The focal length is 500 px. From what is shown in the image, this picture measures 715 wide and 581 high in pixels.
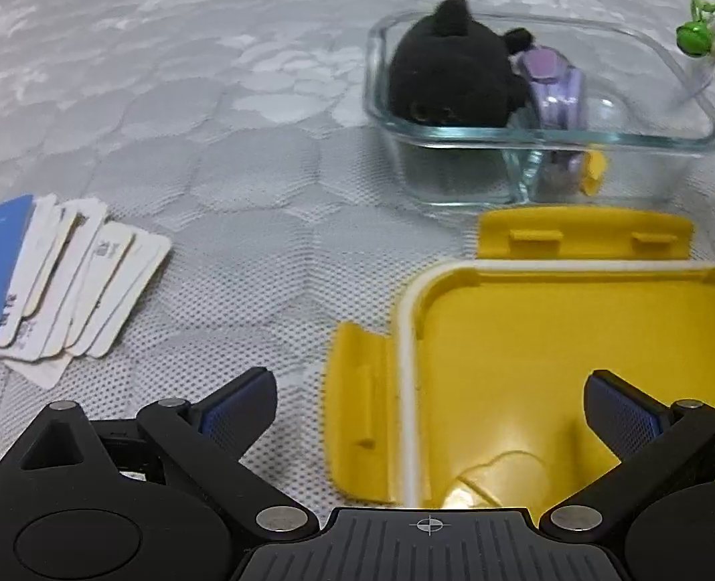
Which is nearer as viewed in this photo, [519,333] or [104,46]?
[519,333]

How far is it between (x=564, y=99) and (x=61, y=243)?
0.26 m

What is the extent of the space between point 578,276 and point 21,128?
0.40 meters

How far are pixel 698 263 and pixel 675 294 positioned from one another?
24mm

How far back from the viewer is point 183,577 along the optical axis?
0.05m

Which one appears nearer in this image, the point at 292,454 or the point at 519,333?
the point at 292,454

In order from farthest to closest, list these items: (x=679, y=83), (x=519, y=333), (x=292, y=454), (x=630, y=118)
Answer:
(x=630, y=118) > (x=679, y=83) > (x=519, y=333) > (x=292, y=454)

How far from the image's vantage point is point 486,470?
0.533ft

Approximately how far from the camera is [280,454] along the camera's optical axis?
0.566ft

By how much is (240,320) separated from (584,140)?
0.562 ft

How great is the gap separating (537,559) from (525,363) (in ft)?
0.46

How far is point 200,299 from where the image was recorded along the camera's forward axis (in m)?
0.21

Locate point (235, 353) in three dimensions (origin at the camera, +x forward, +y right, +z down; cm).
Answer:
(19.7, -4.9, 2.6)

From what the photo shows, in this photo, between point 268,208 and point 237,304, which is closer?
point 237,304

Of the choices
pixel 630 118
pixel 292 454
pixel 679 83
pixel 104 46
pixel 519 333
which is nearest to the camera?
pixel 292 454

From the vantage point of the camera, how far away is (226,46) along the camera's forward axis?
1.187 feet

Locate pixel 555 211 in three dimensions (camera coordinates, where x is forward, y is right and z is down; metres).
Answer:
(0.210, 0.088, -0.035)

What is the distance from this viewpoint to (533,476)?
0.16 meters

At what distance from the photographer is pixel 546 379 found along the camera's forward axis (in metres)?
0.18

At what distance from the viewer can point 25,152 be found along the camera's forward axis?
0.962ft

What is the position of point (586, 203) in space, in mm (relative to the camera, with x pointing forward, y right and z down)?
(240, 119, -45)

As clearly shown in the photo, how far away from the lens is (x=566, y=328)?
0.640 ft

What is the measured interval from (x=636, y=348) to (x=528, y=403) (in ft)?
0.19
